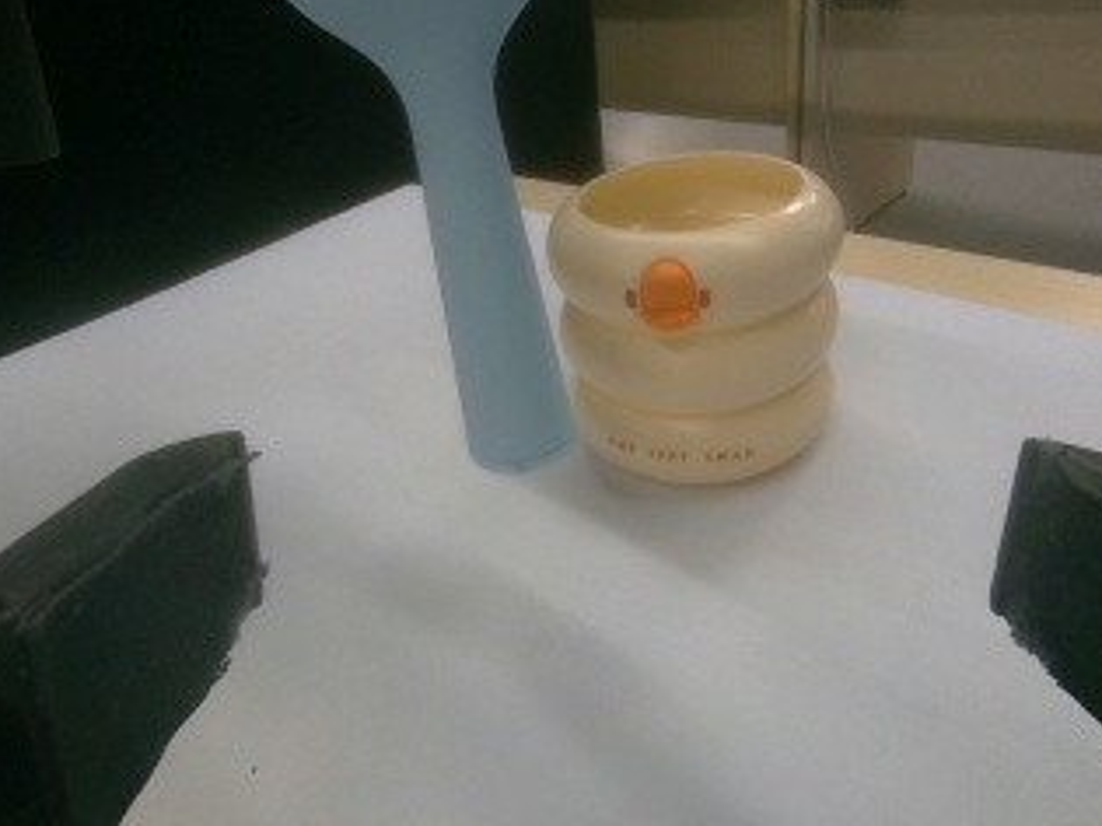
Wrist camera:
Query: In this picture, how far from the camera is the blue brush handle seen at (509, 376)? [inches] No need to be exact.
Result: Approximately 8 inches.
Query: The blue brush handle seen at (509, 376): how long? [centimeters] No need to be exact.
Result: Approximately 10 centimeters.
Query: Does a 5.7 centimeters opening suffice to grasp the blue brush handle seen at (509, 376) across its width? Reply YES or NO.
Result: YES.
